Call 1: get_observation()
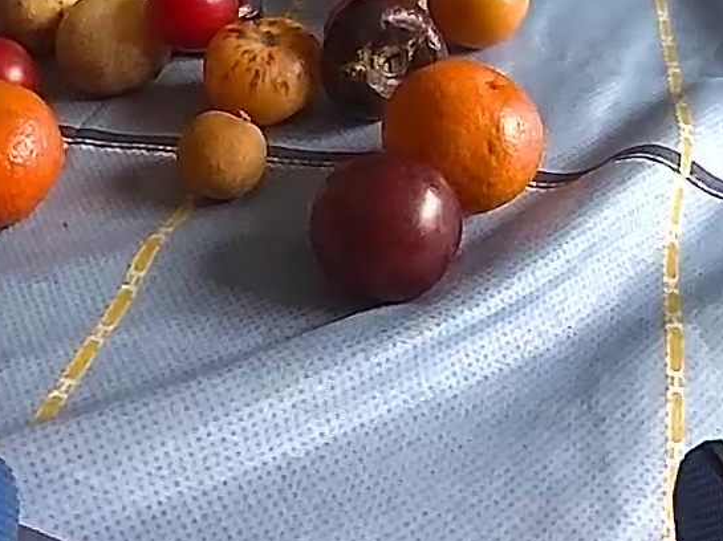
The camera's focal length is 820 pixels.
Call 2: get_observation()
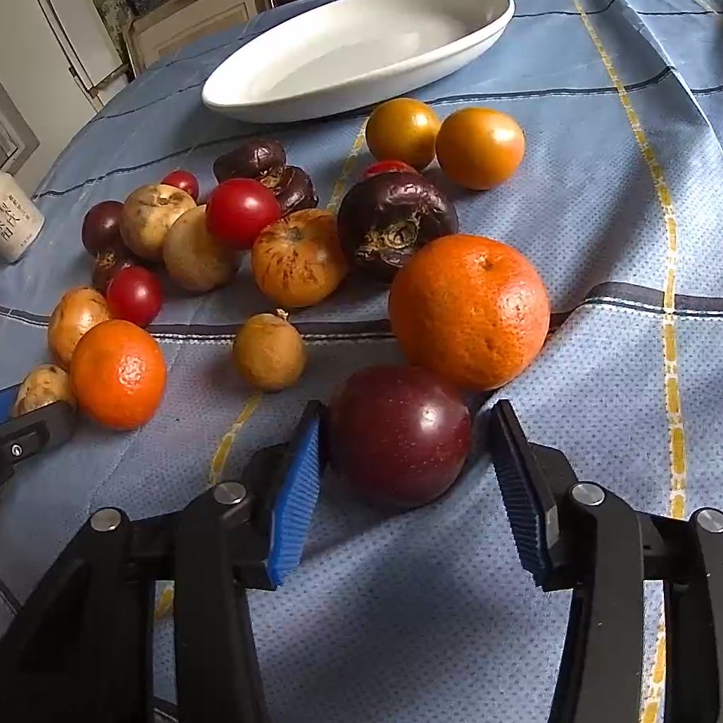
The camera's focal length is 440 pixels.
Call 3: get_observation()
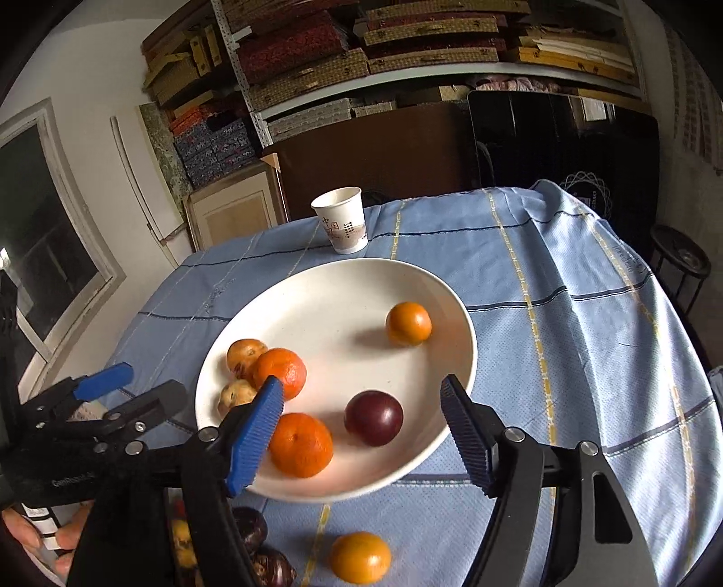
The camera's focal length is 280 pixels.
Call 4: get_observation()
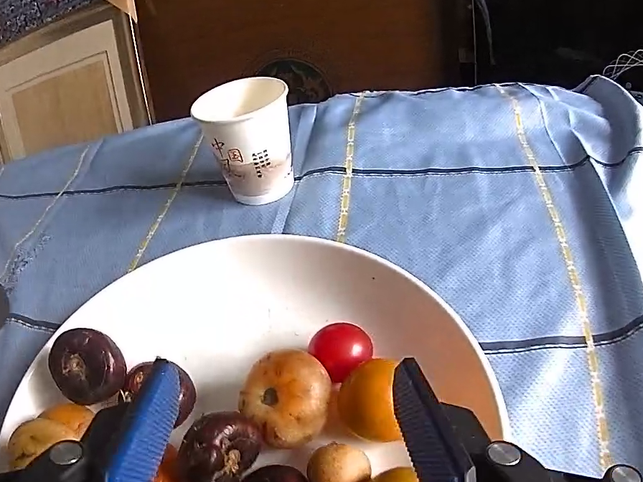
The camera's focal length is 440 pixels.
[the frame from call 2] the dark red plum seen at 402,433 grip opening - 3.8 cm
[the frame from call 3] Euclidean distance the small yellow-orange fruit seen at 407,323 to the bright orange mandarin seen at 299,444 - 12.4 cm
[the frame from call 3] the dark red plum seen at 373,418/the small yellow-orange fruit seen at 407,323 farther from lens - the small yellow-orange fruit
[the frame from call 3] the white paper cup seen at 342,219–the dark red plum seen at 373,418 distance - 27.7 cm
